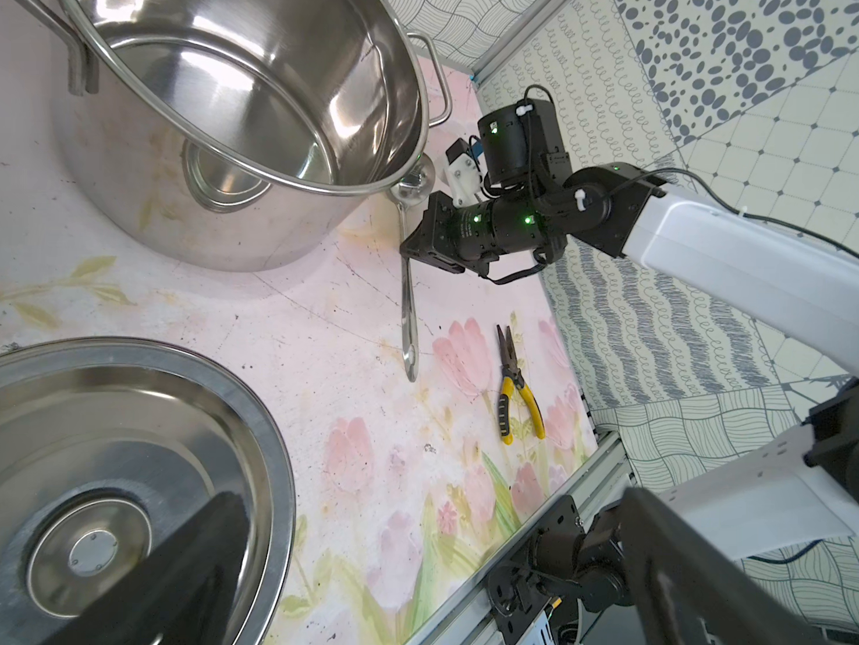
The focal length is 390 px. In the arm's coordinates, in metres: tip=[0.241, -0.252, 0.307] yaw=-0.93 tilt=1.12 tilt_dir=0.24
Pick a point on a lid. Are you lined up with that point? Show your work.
Lid: at (53, 457)
Where the gripper would land if lowered straight down: (191, 519)
Gap right in the picture ≈ -0.090 m
Gap up in the picture ≈ 0.033 m
Picture right, in the arm's axes = (cos(yaw), sin(yaw)) = (cos(-0.93), sin(-0.93)) = (0.598, -0.802)
Picture up, in the arm's axes = (-sin(yaw), cos(yaw)) = (0.802, 0.598)
Move = gap right × picture right + gap up × picture up = -0.090 × (0.598, -0.802) + 0.033 × (0.802, 0.598) = (-0.027, 0.092) m
Goal = tip + move = (0.241, -0.252) + (-0.027, 0.092) = (0.214, -0.160) m
Length of the move = √((-0.027)² + 0.092²) = 0.096 m
Lined up (within 0.02 m)? 0.096 ≥ 0.02, so no
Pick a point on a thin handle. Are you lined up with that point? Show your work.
Thin handle: at (410, 338)
Where the gripper would land if lowered straight down: (191, 519)
Gap right in the picture ≈ 0.190 m
Gap up in the picture ≈ 0.181 m
Picture right, in the arm's axes = (cos(yaw), sin(yaw)) = (cos(-0.93), sin(-0.93)) = (0.598, -0.802)
Picture up, in the arm's axes = (-sin(yaw), cos(yaw)) = (0.802, 0.598)
Move = gap right × picture right + gap up × picture up = 0.190 × (0.598, -0.802) + 0.181 × (0.802, 0.598) = (0.259, -0.044) m
Goal = tip + move = (0.241, -0.252) + (0.259, -0.044) = (0.500, -0.296) m
Length of the move = √(0.259² + (-0.044)²) = 0.263 m
Lined up (within 0.02 m)? 0.263 ≥ 0.02, so no
